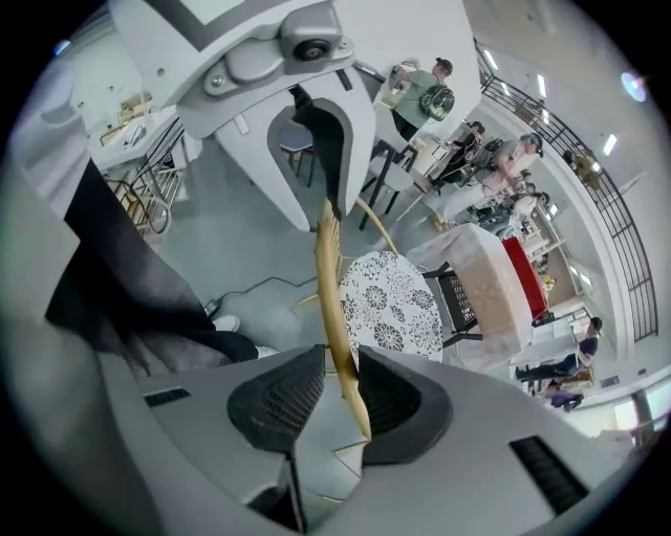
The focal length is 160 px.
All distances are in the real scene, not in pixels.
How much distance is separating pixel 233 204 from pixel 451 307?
1.564 m

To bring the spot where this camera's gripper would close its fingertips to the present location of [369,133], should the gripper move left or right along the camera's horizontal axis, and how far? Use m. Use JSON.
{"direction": "right", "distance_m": 0.029}

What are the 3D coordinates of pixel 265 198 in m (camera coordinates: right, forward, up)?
(-0.530, 1.048, 0.516)

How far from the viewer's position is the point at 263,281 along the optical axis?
2.656 feet

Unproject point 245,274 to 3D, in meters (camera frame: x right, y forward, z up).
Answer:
(-0.498, 0.785, -0.035)

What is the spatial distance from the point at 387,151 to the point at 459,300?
1.010 metres

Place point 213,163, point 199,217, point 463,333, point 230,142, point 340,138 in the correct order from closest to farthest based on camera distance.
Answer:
point 230,142, point 340,138, point 463,333, point 199,217, point 213,163

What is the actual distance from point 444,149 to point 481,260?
9.459 ft

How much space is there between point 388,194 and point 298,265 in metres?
1.432

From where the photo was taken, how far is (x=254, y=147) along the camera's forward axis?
7.3cm

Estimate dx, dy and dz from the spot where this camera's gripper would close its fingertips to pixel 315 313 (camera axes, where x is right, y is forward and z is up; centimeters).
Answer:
(-11.8, 72.8, -19.2)

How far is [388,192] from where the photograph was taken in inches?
67.72

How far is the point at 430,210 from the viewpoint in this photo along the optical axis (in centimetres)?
207.7

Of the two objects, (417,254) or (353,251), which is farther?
(353,251)

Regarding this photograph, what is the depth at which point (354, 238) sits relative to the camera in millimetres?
1195

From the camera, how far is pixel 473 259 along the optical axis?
23.12 inches

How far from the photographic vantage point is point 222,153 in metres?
1.111

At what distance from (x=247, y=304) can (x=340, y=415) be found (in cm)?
73.9

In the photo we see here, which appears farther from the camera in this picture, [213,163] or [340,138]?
[213,163]

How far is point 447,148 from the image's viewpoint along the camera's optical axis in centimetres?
207.6

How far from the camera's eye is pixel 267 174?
89 mm

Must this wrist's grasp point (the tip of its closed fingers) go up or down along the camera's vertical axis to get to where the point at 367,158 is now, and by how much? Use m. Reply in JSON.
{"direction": "up", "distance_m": 0.135}

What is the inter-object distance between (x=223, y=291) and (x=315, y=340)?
0.537m

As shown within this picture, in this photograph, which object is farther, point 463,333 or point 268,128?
point 463,333

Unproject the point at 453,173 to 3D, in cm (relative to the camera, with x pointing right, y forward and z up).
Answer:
(211.2, 226.1, 174.9)

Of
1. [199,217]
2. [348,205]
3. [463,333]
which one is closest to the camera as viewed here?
[348,205]

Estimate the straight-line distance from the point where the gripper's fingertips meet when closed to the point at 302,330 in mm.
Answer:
740
